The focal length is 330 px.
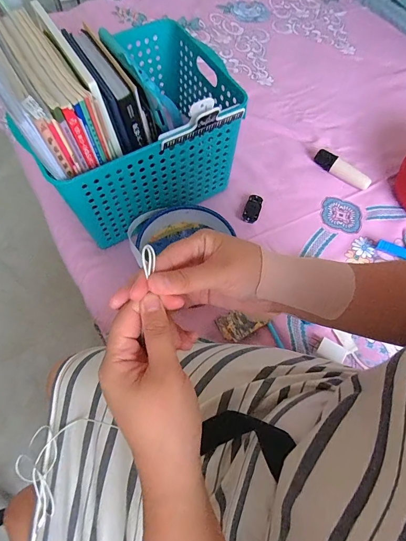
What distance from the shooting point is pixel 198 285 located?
0.256 meters

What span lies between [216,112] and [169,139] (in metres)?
0.079

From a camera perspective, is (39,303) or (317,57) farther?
(39,303)

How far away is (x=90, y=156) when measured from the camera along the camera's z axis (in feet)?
1.568

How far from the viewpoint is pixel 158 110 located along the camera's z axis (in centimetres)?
53.3

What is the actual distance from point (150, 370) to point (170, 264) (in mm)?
82

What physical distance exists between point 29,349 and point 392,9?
153.2cm

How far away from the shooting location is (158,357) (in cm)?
22.3

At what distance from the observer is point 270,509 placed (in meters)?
0.285

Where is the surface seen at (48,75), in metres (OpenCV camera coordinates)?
(-0.192, -0.243, 0.425)

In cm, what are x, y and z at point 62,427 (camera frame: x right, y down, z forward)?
(-19.7, 22.1, 46.8)

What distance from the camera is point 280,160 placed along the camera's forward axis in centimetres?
77.0

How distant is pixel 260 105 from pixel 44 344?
964mm

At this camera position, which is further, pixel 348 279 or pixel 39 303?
pixel 39 303

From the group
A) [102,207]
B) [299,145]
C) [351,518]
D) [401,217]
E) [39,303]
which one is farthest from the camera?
[39,303]

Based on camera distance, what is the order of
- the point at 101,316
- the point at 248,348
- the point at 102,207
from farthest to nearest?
the point at 101,316 → the point at 102,207 → the point at 248,348

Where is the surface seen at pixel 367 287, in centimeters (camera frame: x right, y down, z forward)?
(17.2, 1.8, 34.6)

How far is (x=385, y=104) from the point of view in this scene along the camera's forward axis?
87.4 cm

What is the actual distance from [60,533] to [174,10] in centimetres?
124.8

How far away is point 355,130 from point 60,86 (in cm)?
69.4

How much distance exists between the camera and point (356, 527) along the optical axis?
0.204m

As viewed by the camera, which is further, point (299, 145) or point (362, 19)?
point (362, 19)

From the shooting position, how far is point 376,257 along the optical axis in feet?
2.190
